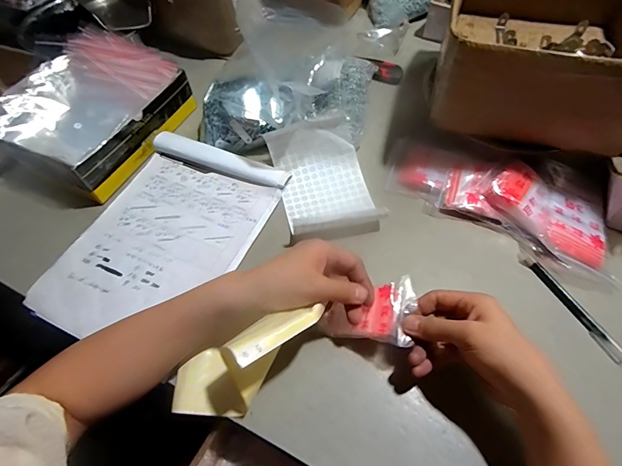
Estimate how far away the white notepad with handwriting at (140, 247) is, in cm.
47.8
